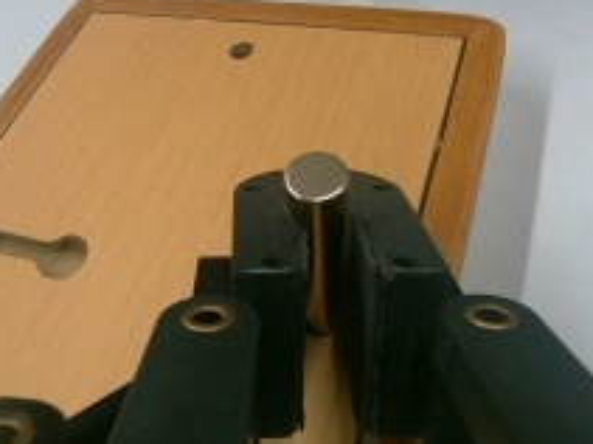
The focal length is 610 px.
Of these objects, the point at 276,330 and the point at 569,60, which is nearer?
the point at 276,330

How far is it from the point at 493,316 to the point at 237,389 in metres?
0.034

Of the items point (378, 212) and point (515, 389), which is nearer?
point (515, 389)

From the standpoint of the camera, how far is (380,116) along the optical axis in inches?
5.55

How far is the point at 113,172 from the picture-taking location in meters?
0.139

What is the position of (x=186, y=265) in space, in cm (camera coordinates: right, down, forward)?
(-2.2, 0.9, 11.9)

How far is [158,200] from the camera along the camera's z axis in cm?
13.2

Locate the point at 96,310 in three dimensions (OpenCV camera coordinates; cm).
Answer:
(-3.8, 1.7, 11.4)

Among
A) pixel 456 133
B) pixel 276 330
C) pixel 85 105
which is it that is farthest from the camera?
pixel 85 105

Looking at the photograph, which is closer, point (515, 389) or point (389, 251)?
point (515, 389)

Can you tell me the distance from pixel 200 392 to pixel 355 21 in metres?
0.128

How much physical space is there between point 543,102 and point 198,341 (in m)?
0.123

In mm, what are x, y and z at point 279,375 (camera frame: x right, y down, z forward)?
(-2, 21, 82)

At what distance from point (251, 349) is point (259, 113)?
89mm

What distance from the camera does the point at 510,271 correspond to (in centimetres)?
13.1

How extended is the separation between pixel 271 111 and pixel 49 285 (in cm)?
6.4

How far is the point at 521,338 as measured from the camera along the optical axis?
0.229 feet

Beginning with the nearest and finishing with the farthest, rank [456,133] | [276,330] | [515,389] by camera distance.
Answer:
[515,389], [276,330], [456,133]

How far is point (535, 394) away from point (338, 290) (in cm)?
4.3

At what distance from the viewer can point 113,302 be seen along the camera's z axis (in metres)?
0.115

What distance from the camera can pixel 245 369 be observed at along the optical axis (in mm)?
63

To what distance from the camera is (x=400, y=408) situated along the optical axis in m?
0.083

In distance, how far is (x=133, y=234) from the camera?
126mm
